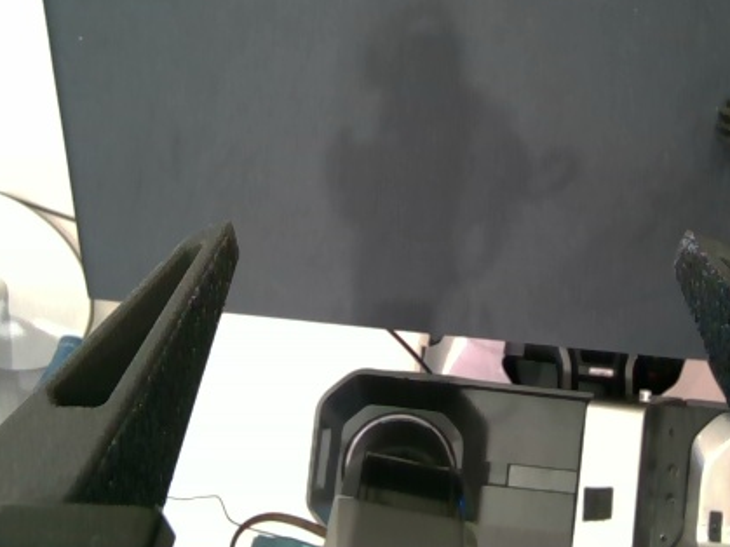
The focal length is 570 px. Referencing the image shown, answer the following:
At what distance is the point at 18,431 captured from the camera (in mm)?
76

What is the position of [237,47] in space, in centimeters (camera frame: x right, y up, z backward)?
(-7.9, 14.2, -35.8)

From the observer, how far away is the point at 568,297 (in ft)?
1.321

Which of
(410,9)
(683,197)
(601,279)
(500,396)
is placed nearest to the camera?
(410,9)

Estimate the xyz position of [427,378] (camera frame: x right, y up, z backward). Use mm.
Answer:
(56, -91, -490)

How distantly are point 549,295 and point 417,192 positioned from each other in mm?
123

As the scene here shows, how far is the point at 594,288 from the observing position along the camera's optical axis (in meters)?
0.398

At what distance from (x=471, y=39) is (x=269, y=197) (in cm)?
16.9

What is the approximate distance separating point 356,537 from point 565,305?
0.700ft

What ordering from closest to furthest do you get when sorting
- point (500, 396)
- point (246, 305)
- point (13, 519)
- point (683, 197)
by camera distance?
point (13, 519), point (683, 197), point (246, 305), point (500, 396)

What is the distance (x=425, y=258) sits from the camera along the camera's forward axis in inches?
15.87

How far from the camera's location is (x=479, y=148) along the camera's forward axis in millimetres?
367

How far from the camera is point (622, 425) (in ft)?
1.568

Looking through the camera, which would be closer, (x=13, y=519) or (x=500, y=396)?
(x=13, y=519)

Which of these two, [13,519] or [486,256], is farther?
[486,256]

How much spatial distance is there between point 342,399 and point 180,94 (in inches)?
10.76

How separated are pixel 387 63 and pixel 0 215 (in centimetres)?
107.4

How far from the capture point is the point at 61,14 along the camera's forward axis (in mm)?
362

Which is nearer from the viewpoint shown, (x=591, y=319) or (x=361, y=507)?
(x=361, y=507)

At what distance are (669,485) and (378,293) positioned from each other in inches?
13.06

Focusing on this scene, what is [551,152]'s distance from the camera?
36.2cm

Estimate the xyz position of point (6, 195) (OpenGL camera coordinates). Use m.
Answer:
(-0.684, 0.149, -1.129)

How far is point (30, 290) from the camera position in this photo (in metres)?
1.211
